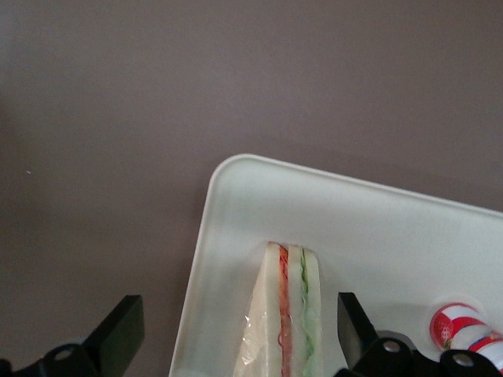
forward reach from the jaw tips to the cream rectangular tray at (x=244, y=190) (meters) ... 0.141
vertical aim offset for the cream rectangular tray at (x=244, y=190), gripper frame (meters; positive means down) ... -0.018
